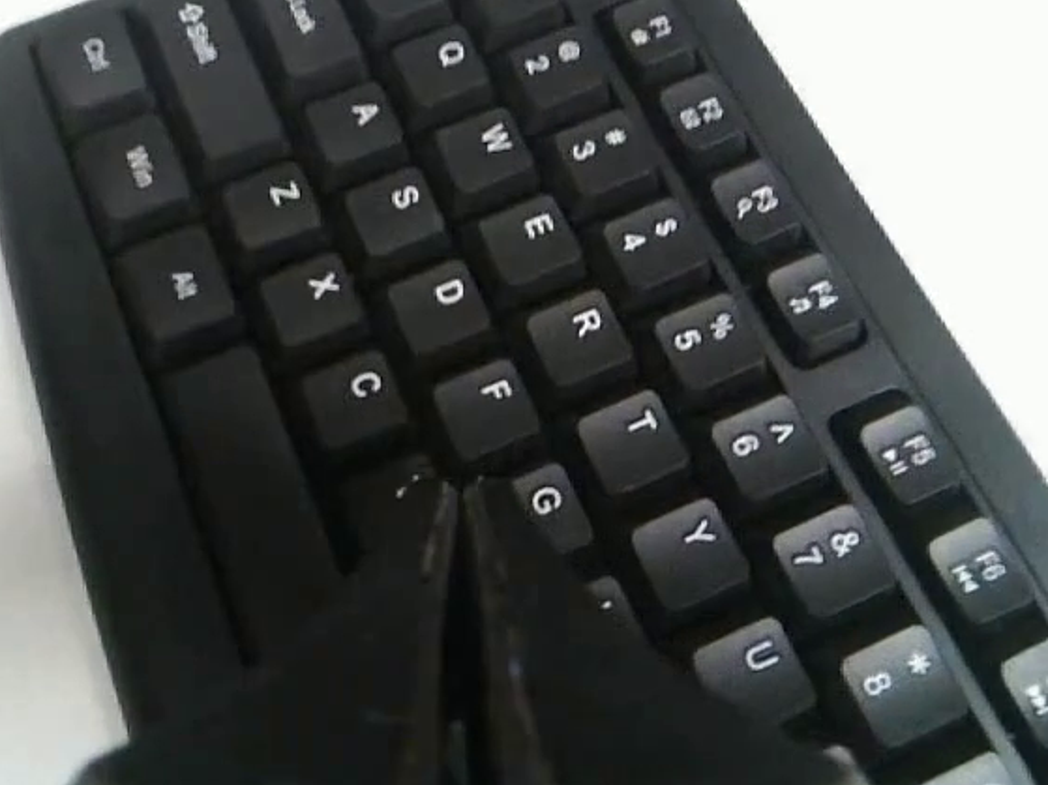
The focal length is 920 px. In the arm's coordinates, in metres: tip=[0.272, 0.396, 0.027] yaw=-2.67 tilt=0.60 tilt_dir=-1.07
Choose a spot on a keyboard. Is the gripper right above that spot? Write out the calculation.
Keyboard: at (370, 207)
Where the gripper would land: (456, 591)
Gap right in the picture ≈ -0.016 m
Gap up in the picture ≈ 0.064 m
Picture right, in the arm's axes = (cos(yaw), sin(yaw)) = (cos(-2.67), sin(-2.67)) = (-0.891, -0.454)
Picture up, in the arm's axes = (-sin(yaw), cos(yaw)) = (0.454, -0.891)
Move = gap right * picture right + gap up * picture up = -0.016 * (-0.891, -0.454) + 0.064 * (0.454, -0.891) = (0.043, -0.050) m
Goal = tip + move = (0.272, 0.396) + (0.043, -0.050) = (0.315, 0.346) m
Distance to move = sqrt(0.043^2 + (-0.050)^2) = 0.066 m
Lined up (within 0.02 m)? 0.066 >= 0.02, so no
